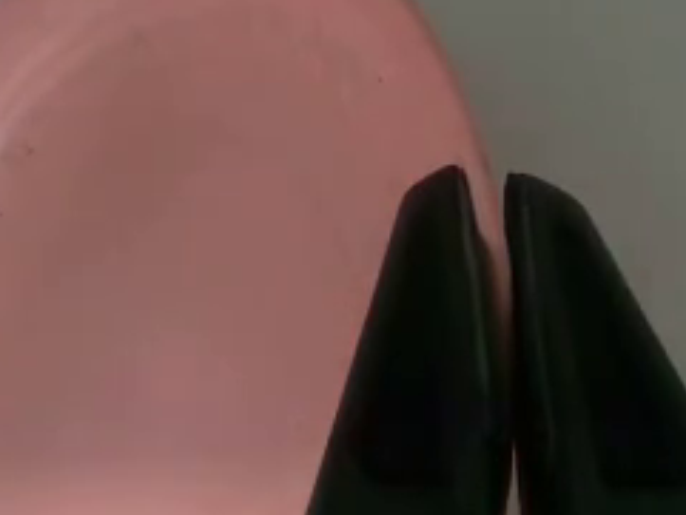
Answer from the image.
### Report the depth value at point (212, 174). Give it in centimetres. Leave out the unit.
17.1

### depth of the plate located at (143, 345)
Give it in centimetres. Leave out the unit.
18.0

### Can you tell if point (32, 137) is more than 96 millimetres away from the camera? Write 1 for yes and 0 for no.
1

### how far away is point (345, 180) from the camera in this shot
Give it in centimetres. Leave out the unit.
15.0

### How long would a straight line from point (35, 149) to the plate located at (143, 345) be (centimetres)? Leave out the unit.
4.8

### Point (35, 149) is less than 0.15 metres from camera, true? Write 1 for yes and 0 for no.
0

